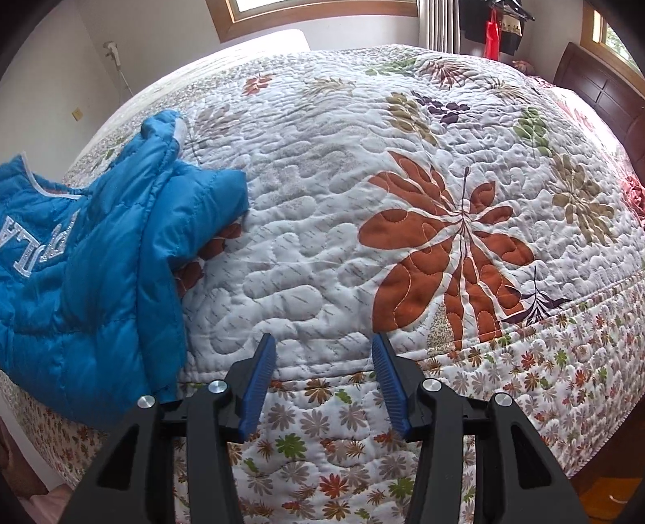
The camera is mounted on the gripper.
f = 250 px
Checking the point at (110, 270) against the white quilted bedspread located at (324, 240), the farther from the camera turns out to be the white quilted bedspread located at (324, 240).
In the comparison between the point at (295, 416) and the point at (453, 330), the closer to the camera is the point at (295, 416).
From where the picture was taken, the point at (271, 416) is about 4 inches away.
Seen from the camera, the point at (109, 233) lies at a depth of 4 inches.
The point at (242, 279) sits 6 inches from the camera.
Seen from the camera, the point at (412, 240) lies at a depth of 6 inches.
